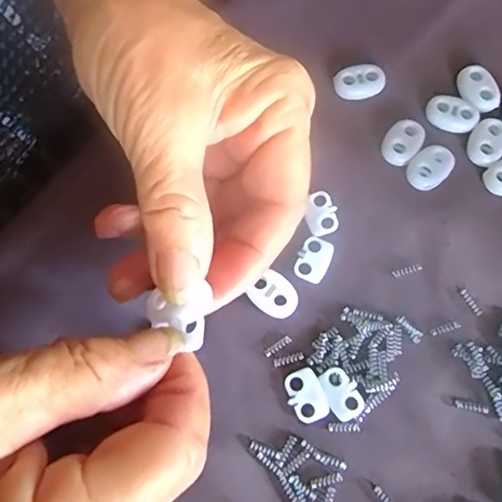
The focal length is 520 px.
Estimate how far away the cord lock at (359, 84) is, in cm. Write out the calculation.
Opposite edges: (333, 82), (385, 82)
Real size ~ 2.4 cm
Size in pixels = 385 - 333 = 52 px
Distance from the camera = focal length * real size / size in pixels = 520 * 2.4 / 52 = 24.0 cm
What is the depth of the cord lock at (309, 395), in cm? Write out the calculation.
Opposite edges: (294, 371), (318, 421)
Real size ~ 2.0 cm
Size in pixels = sqrt((318 - 294)**2 + (421 - 371)**2) = 55 px
Distance from the camera = focal length * real size / size in pixels = 520 * 2.0 / 55 = 18.9 cm
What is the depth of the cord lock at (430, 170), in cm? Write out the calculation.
Opposite edges: (411, 185), (448, 149)
Real size ~ 2.2 cm
Size in pixels = sqrt((448 - 411)**2 + (185 - 149)**2) = 52 px
Distance from the camera = focal length * real size / size in pixels = 520 * 2.2 / 52 = 22.0 cm
